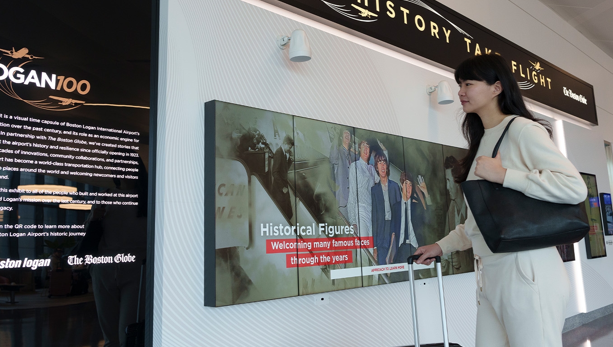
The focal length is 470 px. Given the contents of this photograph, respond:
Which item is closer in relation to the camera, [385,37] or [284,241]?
[284,241]

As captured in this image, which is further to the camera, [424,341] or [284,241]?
[424,341]

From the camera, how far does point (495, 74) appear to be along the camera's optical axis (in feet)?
5.75

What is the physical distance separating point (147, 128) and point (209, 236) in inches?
23.3

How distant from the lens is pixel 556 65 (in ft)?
21.3

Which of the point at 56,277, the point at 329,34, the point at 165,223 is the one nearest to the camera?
the point at 56,277

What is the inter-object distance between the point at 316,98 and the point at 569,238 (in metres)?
1.80

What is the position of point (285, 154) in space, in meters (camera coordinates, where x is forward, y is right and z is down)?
(2.66, -0.12, -0.11)

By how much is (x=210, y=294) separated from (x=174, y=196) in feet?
1.62

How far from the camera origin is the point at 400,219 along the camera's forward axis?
10.9 feet

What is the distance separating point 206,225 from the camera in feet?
7.58

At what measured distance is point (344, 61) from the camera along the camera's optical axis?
320cm

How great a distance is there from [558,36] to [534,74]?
1635mm

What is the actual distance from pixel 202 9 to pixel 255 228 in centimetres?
118

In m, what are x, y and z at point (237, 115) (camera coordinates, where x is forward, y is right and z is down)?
(2.45, -0.36, -0.31)

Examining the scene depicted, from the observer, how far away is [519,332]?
1495 millimetres

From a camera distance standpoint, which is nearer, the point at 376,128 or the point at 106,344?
the point at 106,344

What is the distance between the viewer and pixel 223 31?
2525 mm

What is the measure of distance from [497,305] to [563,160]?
0.52 meters

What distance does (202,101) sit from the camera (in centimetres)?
240

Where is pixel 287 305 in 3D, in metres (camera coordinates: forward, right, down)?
(2.59, -0.11, 0.72)

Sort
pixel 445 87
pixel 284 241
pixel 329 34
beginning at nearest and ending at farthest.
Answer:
pixel 284 241 < pixel 329 34 < pixel 445 87

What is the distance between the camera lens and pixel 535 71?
575 cm
